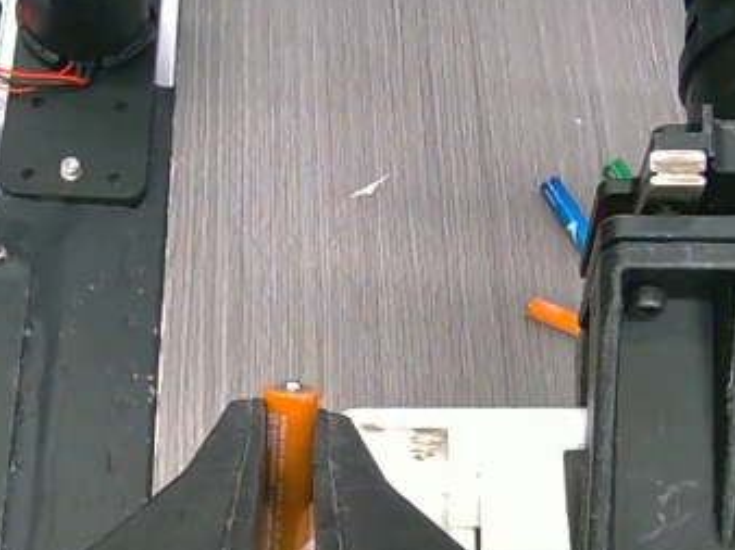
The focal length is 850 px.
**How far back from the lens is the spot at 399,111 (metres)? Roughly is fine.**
Maybe 0.45 metres.

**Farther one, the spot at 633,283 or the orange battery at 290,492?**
The spot at 633,283.

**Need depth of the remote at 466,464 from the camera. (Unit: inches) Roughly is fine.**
6 inches or so.

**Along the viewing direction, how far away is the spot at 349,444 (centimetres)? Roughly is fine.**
Roughly 12 centimetres.

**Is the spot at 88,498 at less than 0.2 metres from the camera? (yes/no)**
no

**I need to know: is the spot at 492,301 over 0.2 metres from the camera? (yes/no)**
yes

